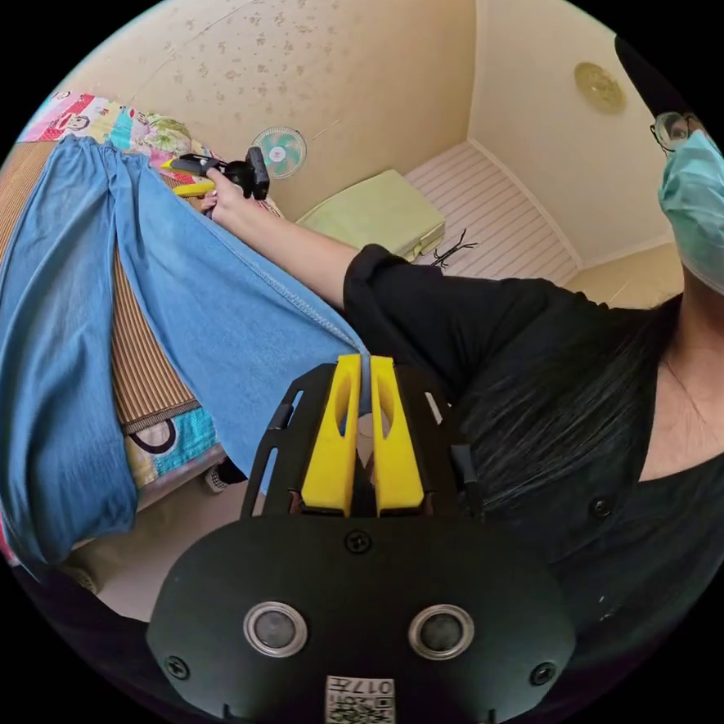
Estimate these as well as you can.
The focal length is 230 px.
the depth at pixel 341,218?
Roughly 1943 mm.
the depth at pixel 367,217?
Roughly 1925 mm.
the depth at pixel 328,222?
Roughly 1958 mm.
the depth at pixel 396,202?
Roughly 1891 mm.
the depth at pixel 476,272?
Roughly 2132 mm.
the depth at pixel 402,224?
Roughly 1910 mm.
